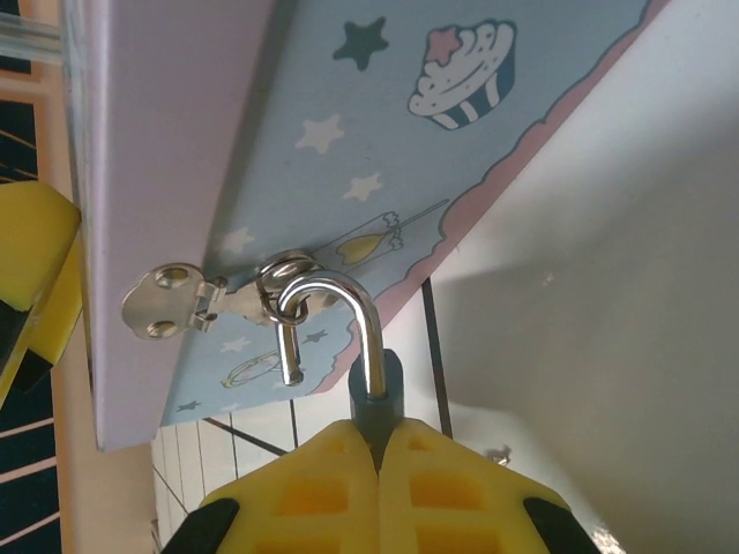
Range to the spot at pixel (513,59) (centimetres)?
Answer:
6.4
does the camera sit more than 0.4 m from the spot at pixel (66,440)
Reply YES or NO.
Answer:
YES
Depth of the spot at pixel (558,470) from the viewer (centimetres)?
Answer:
8.9
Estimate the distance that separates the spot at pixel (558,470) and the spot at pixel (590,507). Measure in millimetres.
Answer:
8
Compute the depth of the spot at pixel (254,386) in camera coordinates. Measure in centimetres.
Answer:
13.8
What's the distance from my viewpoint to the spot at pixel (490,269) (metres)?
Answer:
0.100
